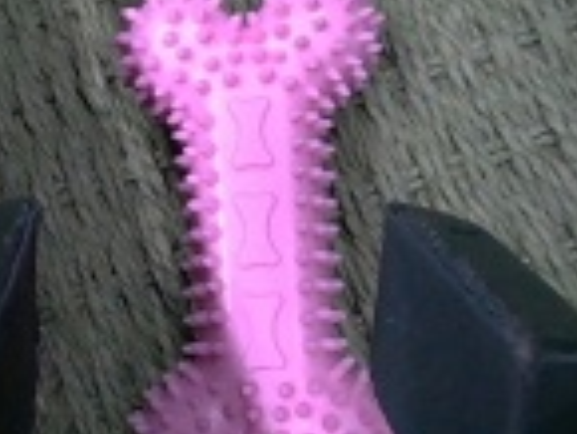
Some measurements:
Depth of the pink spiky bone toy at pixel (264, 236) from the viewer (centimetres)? roughly 17.8 centimetres
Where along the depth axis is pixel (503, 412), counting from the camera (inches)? roughly 3.1 inches
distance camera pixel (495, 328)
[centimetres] roughly 8.1 centimetres
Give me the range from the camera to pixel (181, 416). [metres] roughly 0.173 metres
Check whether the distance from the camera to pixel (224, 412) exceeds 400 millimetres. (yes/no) no
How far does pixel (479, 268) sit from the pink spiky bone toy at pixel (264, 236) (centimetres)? roughly 9.1 centimetres
